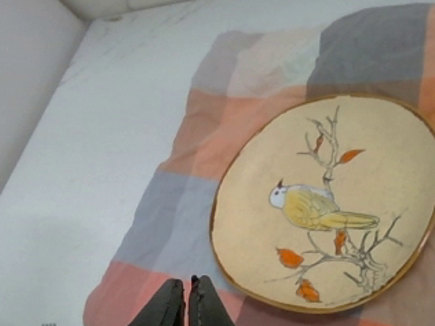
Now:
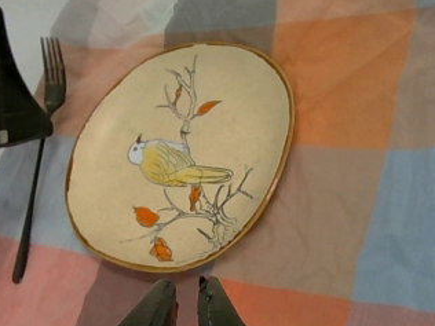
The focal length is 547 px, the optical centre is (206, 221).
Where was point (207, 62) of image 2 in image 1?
[349, 113]
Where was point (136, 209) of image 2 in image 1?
[280, 251]
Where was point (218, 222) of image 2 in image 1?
[366, 266]
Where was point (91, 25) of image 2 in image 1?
[230, 76]
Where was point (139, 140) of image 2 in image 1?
[280, 185]
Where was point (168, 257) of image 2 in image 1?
[316, 299]
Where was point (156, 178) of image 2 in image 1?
[299, 221]
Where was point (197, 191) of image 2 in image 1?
[342, 236]
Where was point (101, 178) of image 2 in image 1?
[243, 219]
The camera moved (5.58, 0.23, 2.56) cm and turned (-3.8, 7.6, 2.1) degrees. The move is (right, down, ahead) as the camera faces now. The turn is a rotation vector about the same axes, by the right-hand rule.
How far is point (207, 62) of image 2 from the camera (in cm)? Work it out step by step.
In image 1: (349, 113)
Lens distortion: small
With the camera's turn undone = (349, 113) rotated by (3.8, -7.6, -2.1) degrees = (271, 74)
Disparity in x = 271 - 207 = 64 px
Pixels from centre = 271 - 206 = 65 px
Depth = (focal length · move right - pixels from centre · move ahead) / disparity = (547 · 5.58 - 65 · 2.56) / 64 = (3052.26 - 166.4) / 64 = 2885.86 / 64 = 45.1 cm
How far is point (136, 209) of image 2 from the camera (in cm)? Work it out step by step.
In image 1: (280, 251)
Lens distortion: small
With the camera's turn undone = (280, 251) rotated by (3.8, -7.6, -2.1) degrees = (207, 213)
Disparity in x = 207 - 136 = 71 px
Pixels from centre = 207 - 206 = 1 px
Depth = (focal length · move right - pixels from centre · move ahead) / disparity = (547 · 5.58 - 1 · 2.56) / 71 = (3052.26 - 2.56) / 71 = 3049.7 / 71 = 43.0 cm
